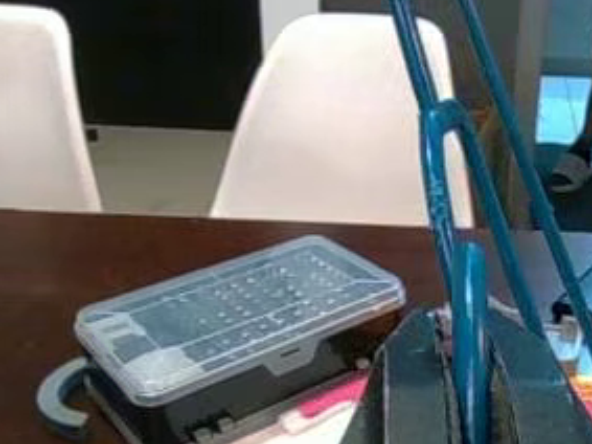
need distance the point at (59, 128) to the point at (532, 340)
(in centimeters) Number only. 104.6
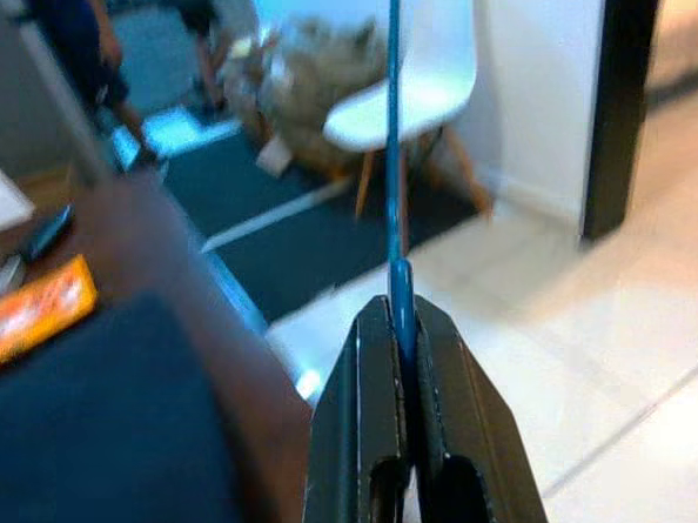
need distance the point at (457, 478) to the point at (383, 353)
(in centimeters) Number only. 2.3
